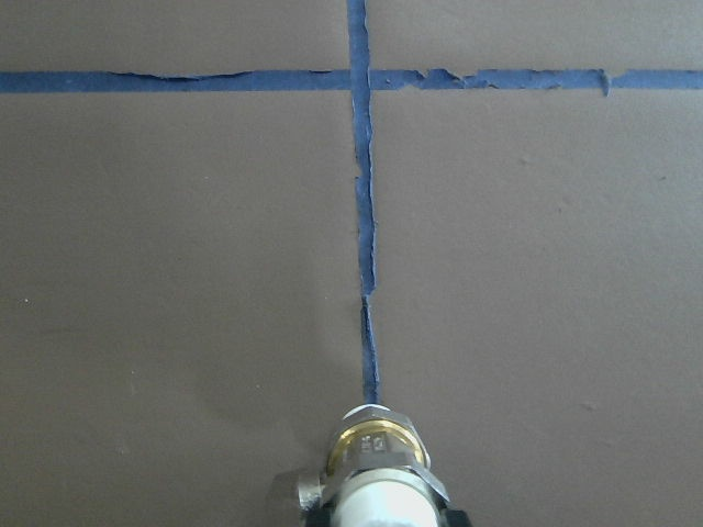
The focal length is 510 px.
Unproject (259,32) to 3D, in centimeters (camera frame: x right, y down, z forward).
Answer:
(-4.4, -11.2, 24.4)

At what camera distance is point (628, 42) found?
26.2 centimetres

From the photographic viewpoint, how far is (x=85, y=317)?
0.764ft

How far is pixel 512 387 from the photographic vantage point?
251 mm

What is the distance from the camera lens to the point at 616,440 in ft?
0.84

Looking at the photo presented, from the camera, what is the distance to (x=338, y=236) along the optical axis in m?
0.24

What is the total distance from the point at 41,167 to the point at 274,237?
0.361 ft

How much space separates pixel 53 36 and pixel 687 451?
14.52 inches

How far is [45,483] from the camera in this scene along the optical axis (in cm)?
22.9

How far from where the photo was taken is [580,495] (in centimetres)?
25.2

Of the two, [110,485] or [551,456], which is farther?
[551,456]

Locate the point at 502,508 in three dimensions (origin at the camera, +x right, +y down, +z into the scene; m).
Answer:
(0.073, 0.118, 0.248)

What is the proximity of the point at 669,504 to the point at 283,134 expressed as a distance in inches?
10.49

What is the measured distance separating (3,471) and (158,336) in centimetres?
9.0

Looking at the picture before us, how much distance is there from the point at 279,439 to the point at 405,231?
11.6 cm

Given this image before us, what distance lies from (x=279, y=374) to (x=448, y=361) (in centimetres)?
8.1

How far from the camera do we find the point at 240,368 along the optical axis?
239 millimetres

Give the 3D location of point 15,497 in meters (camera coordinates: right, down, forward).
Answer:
(-0.151, 0.104, 0.227)

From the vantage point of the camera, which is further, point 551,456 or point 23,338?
point 551,456

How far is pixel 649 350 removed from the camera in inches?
10.16
